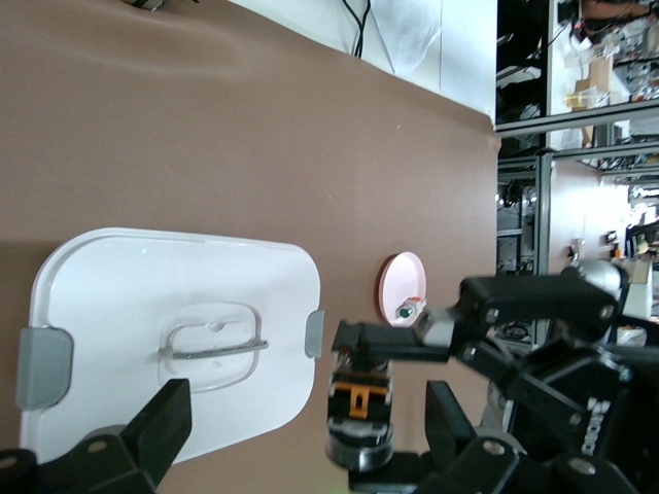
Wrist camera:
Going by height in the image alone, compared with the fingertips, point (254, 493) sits lower.
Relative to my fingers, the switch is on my right.
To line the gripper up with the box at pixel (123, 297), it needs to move 18 centimetres to the left.
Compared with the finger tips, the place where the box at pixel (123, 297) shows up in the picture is higher.
